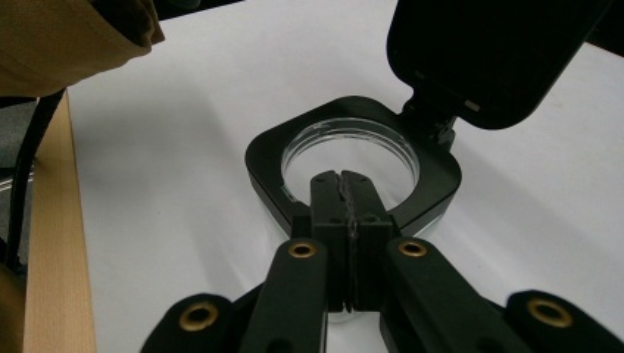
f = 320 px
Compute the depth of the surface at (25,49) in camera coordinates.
15.3 cm

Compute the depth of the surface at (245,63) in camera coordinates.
33.9 cm

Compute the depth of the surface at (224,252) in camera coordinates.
19.7 cm

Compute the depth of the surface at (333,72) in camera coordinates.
32.3 cm

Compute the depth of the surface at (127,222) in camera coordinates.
21.4 cm

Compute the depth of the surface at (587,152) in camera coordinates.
24.1 cm

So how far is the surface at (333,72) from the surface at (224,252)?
21.1 cm

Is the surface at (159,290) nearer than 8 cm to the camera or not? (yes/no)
no

